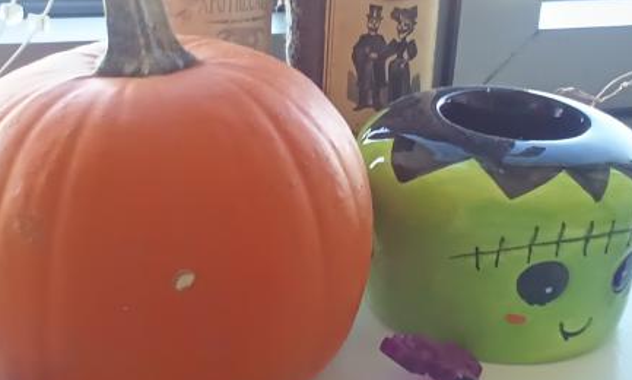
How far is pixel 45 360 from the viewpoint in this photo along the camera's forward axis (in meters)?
0.38

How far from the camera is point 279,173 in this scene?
1.28ft

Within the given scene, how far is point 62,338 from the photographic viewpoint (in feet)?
1.23

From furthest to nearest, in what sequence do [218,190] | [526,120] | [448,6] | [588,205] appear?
[448,6] > [526,120] > [588,205] > [218,190]

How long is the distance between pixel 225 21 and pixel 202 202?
188 mm

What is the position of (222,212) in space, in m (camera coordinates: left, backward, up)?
(0.03, -0.37, -0.01)

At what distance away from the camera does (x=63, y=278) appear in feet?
1.21

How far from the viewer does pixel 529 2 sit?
0.76 m

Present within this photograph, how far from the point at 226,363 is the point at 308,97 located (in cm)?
12

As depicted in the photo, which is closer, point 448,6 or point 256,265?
point 256,265

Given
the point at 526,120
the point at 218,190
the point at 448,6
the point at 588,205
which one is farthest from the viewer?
the point at 448,6

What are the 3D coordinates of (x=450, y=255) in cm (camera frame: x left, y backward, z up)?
(-6, -45, -3)

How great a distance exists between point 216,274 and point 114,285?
4cm

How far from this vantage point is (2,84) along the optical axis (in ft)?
1.40

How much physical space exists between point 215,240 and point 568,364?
0.69 ft

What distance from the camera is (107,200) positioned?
37cm

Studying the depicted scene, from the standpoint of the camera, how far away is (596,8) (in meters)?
0.85

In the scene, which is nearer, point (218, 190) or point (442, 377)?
point (218, 190)

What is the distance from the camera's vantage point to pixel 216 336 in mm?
381

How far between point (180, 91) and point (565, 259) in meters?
0.19

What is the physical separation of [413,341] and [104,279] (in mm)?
158

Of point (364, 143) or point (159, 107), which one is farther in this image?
point (364, 143)

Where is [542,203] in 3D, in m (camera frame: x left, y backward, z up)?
(-0.10, -0.44, -0.01)
